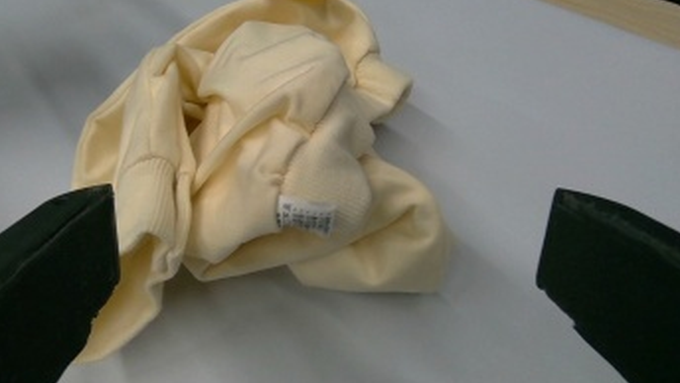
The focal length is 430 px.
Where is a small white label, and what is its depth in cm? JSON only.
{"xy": [307, 216], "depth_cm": 13.5}
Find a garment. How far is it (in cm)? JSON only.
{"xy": [228, 141], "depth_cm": 15.6}
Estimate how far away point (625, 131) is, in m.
0.245
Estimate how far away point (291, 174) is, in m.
0.140
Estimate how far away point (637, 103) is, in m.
0.257
